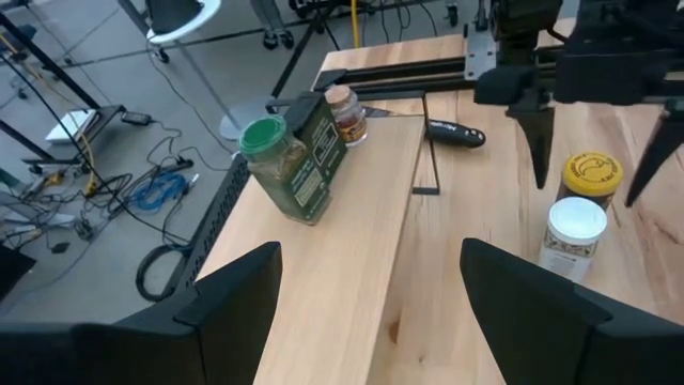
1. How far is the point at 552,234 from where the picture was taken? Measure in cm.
32.4 cm.
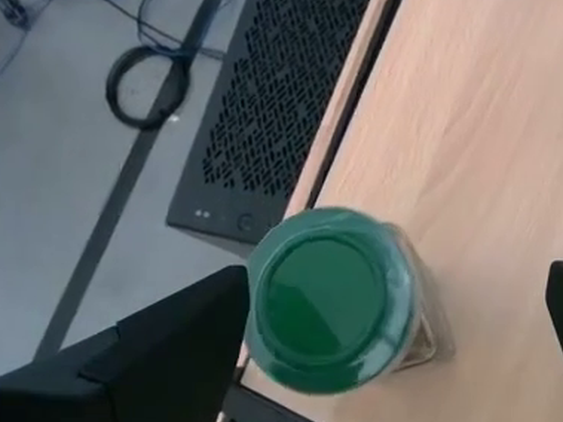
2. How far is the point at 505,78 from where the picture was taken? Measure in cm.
21.7 cm.
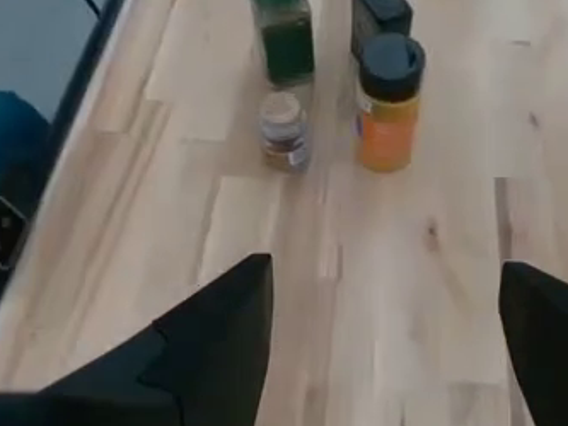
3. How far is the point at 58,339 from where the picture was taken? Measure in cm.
41.1 cm.
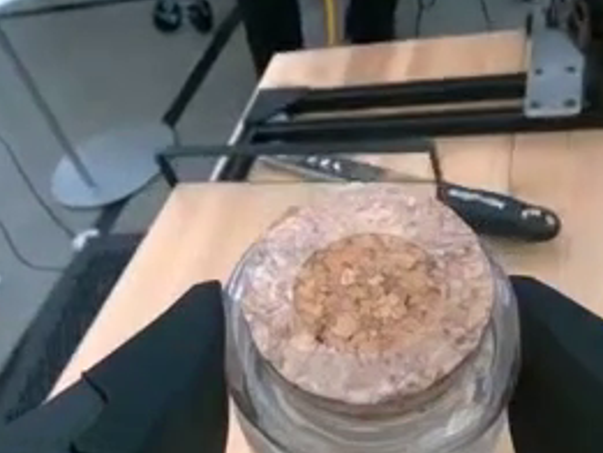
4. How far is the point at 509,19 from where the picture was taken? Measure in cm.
217.9 cm.
